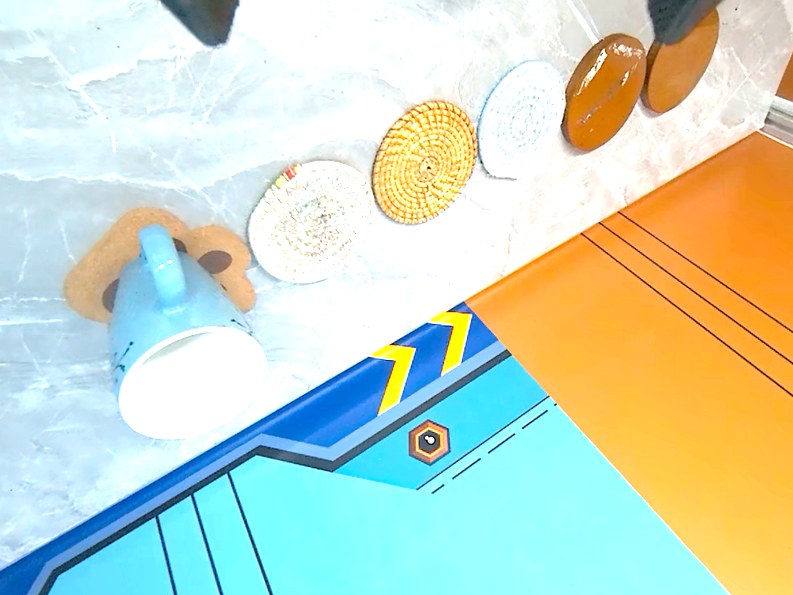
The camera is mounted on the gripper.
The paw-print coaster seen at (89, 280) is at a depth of 0.332 m.
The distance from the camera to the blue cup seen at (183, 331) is 0.272 m.
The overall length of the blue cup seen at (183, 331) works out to 0.121 m.
